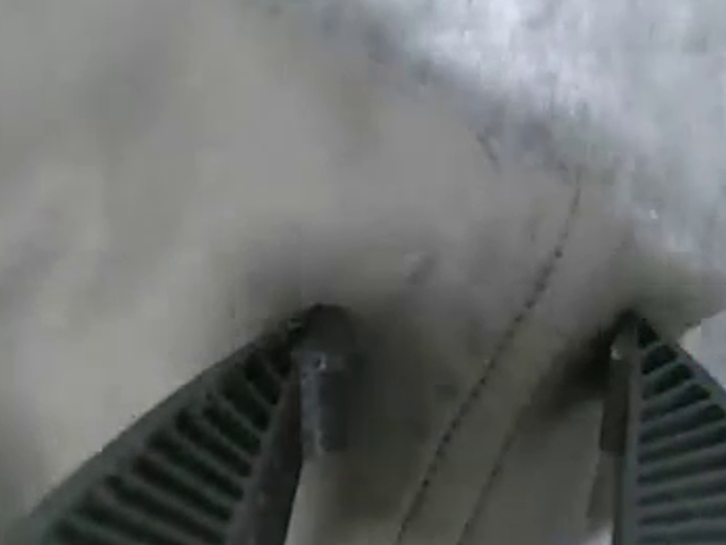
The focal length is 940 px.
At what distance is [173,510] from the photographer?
0.097 m

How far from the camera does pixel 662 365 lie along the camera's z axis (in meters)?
0.122

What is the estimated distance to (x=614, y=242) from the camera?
0.136 metres

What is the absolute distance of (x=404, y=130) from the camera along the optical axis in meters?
0.131

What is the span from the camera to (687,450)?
4.02 inches

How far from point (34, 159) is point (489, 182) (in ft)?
0.204

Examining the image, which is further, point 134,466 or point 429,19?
point 429,19

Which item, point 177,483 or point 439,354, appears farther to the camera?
point 439,354

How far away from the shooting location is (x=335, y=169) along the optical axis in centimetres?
13.0

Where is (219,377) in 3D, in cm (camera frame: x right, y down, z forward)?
(-1.7, 1.2, 11.6)

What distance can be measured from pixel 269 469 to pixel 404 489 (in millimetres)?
37

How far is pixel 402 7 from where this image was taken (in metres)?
0.133

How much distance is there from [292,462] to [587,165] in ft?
0.202

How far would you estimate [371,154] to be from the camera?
0.426ft

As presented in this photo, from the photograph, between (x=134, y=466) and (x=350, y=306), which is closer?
(x=134, y=466)

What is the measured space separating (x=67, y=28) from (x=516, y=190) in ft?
0.213

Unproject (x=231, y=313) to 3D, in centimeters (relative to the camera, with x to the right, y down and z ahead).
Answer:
(-1.8, 0.6, 13.4)

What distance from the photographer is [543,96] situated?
0.451 ft

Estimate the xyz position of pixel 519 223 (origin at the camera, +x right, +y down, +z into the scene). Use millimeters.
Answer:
(22, -7, 132)

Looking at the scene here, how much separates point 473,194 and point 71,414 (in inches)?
2.50

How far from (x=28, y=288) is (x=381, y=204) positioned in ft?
0.162
